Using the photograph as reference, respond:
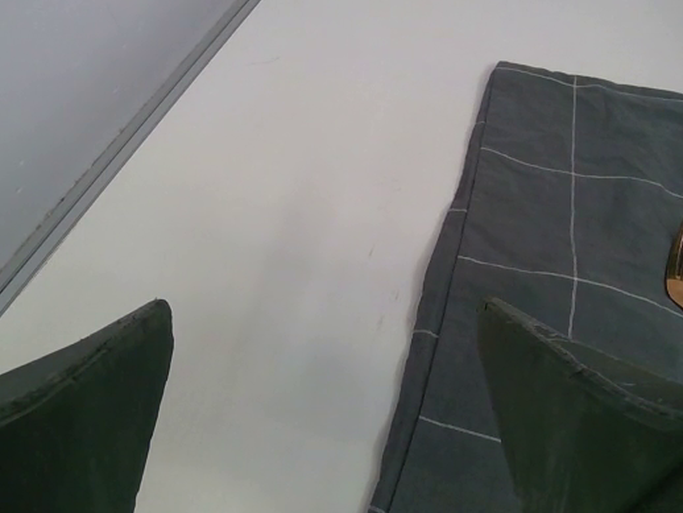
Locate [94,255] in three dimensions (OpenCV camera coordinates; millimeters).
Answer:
(-147, -1, 301)

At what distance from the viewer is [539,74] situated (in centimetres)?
40.1

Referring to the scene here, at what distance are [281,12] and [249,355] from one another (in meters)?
0.339

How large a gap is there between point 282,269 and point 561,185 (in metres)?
0.186

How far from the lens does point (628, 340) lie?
26.3 centimetres

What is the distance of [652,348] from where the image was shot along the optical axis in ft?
0.856

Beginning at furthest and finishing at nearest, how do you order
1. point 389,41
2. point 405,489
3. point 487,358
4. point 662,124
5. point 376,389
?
point 389,41, point 662,124, point 376,389, point 405,489, point 487,358

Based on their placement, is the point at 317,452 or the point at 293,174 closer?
the point at 317,452

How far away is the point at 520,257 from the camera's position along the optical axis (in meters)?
0.293

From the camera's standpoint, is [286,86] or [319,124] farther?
[286,86]

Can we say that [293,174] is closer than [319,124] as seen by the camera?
Yes

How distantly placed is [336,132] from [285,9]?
0.179 meters

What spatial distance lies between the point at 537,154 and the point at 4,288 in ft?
1.218

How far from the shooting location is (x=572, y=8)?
18.57 inches

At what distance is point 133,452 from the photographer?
0.119m

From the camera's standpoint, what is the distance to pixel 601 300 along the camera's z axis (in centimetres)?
27.7

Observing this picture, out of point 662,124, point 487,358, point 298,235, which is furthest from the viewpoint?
point 662,124

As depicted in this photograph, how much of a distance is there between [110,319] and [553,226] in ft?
0.853

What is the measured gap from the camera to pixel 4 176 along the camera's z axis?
33.6 cm

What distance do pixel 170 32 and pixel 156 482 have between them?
1.298 ft

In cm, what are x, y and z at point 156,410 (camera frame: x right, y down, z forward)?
(-4.9, 4.1, 13.5)

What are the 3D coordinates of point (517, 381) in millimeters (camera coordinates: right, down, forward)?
(41, 29, 120)

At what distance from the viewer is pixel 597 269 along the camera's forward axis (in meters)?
0.289
